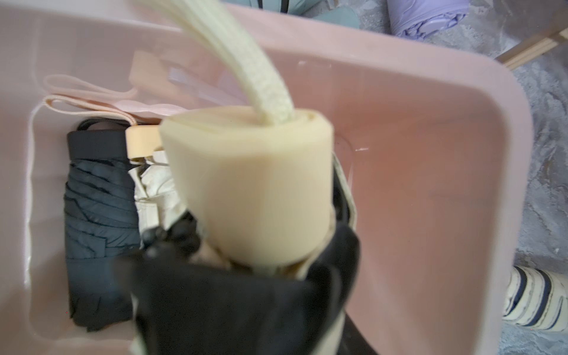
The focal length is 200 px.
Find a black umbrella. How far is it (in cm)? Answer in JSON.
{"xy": [98, 215], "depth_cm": 15.1}
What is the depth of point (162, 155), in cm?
14.6
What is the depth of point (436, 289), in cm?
10.8
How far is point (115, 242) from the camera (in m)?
0.15
